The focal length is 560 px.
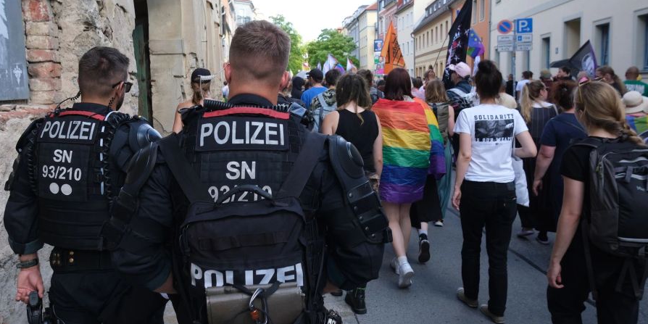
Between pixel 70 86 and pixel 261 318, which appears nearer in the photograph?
pixel 261 318

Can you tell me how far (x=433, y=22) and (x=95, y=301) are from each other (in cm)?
4967

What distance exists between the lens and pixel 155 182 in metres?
1.89

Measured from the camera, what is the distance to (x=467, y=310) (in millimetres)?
4726

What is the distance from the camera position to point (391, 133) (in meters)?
5.16

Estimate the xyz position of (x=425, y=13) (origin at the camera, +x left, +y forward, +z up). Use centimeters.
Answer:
(-1028, 5679, 1500)

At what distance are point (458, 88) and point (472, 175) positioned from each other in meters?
3.83

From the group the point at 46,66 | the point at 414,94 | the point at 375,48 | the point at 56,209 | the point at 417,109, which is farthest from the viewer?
the point at 375,48

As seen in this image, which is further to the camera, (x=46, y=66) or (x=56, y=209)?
(x=46, y=66)

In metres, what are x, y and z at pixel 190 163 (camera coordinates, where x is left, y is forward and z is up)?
(0.44, 1.86, 0.00)

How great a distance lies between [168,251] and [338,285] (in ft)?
2.10

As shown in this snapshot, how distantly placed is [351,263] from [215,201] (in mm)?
548

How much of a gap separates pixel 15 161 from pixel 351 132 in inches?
109

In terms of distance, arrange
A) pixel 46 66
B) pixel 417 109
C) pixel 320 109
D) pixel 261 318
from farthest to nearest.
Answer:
pixel 320 109
pixel 417 109
pixel 46 66
pixel 261 318

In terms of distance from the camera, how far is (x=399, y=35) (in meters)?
72.1

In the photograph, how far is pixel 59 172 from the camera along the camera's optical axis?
2.69m

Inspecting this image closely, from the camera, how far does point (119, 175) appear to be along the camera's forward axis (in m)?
2.76

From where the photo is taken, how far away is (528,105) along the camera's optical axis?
6586mm

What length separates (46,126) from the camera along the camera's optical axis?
109 inches

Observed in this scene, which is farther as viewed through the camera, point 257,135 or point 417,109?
point 417,109

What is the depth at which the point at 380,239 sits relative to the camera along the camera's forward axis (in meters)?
2.01

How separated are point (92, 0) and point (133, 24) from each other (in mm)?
1345

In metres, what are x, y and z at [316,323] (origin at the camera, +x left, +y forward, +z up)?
(0.03, 1.99, -0.57)
